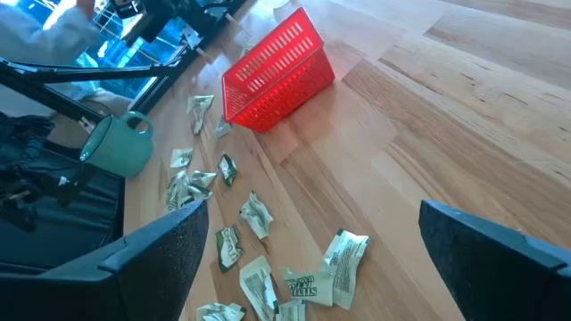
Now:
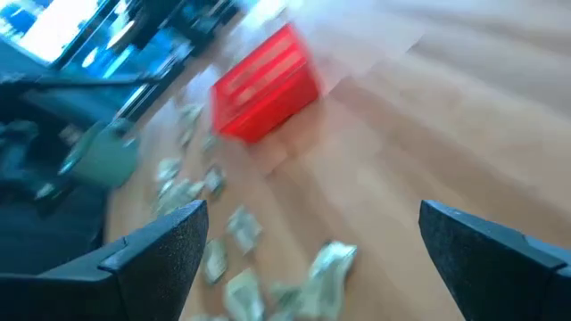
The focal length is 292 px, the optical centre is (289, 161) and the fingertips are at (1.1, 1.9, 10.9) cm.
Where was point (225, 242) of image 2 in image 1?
[238, 230]
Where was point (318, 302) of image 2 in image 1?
[331, 292]
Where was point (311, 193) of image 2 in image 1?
[323, 182]
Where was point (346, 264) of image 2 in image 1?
[359, 253]
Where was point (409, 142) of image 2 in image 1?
[425, 129]
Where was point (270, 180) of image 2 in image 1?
[282, 169]
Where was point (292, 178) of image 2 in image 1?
[302, 167]
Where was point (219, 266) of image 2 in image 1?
[233, 253]
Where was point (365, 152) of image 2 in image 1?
[379, 139]
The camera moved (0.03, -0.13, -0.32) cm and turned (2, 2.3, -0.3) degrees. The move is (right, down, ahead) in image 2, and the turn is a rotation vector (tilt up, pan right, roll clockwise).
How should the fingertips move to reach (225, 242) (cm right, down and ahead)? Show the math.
In image 1: (238, 230)
Lens distortion: small
Corrected for the turn = (238, 230) rotated by (-2, -2.3, 0.3) degrees = (225, 241)
Parallax in y = 241 - 242 = -1 px, too small to triangulate
Depth by eye ~ 34.2 cm
Right of the camera = (x - centre x) * depth / focal length = (225 - 289) * 34.2 / 292 = -7.5 cm
Down from the camera = (y - centre y) * depth / focal length = (242 - 161) * 34.2 / 292 = 9.5 cm
From the fingertips = (right, down, depth) - fingertips = (-7.5, 9.5, 34.2) - (1.1, 1.9, 10.9) = (-8.6, 7.6, 23.3) cm
Between the fingers? no
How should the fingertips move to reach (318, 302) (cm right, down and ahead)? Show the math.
In image 1: (331, 292)
Lens distortion: small
Corrected for the turn = (331, 292) rotated by (-2, -2.3, 0.3) degrees = (319, 304)
Parallax in y = 304 - 302 = 2 px, too small to triangulate
Depth by eye ~ 24.3 cm
Right of the camera = (x - centre x) * depth / focal length = (318 - 289) * 24.3 / 292 = 2.4 cm
Down from the camera = (y - centre y) * depth / focal length = (302 - 161) * 24.3 / 292 = 11.7 cm
From the fingertips = (right, down, depth) - fingertips = (2.4, 11.7, 24.3) - (1.1, 1.9, 10.9) = (1.3, 9.8, 13.4) cm
Between the fingers? no
